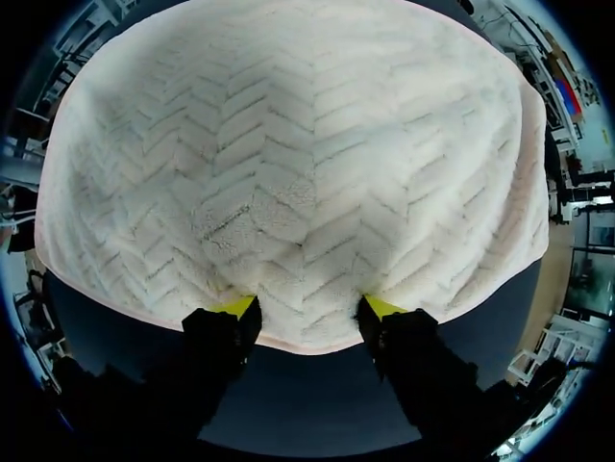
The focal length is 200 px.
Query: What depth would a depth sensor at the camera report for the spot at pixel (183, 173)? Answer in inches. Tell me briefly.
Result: The range from the camera to the spot at pixel (183, 173) is 3.6 inches.
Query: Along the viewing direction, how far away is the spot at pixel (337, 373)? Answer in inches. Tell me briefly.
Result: The distance from the camera to the spot at pixel (337, 373) is 4.2 inches.
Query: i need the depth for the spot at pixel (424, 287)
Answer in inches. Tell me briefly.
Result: The spot at pixel (424, 287) sits 4.0 inches from the camera.
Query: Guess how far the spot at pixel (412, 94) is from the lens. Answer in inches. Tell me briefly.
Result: The distance from the camera to the spot at pixel (412, 94) is 3.9 inches.
